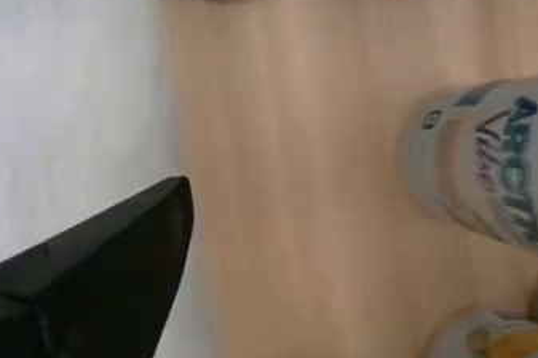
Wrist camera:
(1) Does the TCP fall short of the light-brown shelf board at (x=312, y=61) after 5.6 cm along its heading?
Solution: Yes
(2) is the gripper right of the light-brown shelf board
Solution: Yes
